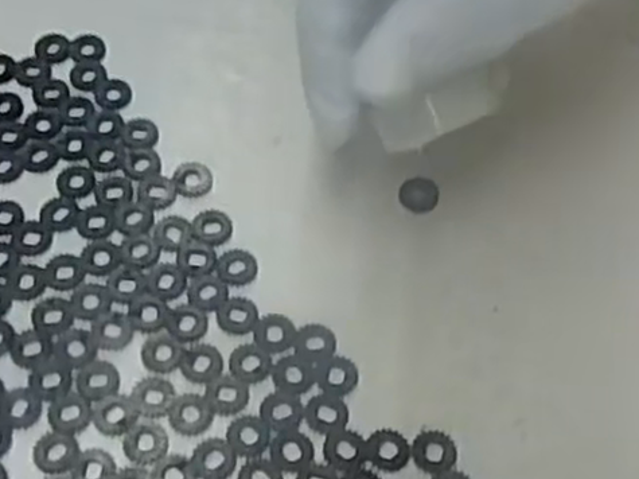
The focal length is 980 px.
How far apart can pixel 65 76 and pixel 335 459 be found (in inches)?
5.45

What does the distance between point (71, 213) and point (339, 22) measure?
88 millimetres

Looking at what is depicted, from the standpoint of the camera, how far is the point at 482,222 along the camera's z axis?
10.71 inches

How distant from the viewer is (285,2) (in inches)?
12.15

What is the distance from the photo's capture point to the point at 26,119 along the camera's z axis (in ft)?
0.911

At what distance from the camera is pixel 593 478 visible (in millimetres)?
236

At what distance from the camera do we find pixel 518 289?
0.261m

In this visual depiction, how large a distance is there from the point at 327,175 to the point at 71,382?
91 mm

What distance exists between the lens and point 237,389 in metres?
0.241

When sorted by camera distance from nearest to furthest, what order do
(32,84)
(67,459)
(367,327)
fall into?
(67,459) → (367,327) → (32,84)

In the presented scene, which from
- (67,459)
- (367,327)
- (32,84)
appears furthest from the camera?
(32,84)

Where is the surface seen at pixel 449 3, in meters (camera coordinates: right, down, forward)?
(0.030, -0.054, 0.227)

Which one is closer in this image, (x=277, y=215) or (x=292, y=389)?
(x=292, y=389)

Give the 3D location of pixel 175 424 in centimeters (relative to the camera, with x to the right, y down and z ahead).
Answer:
(-3.5, 4.5, 23.5)

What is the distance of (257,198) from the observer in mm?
271

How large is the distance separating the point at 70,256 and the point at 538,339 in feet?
0.407

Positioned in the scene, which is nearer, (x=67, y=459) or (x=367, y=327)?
(x=67, y=459)

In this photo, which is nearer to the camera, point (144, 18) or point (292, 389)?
point (292, 389)

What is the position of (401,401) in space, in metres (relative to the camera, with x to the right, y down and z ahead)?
(0.020, 0.040, 0.242)

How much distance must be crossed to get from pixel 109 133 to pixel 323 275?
7.4 centimetres

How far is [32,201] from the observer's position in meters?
0.264

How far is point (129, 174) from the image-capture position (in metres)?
0.270

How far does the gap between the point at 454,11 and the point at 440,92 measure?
0.067 feet
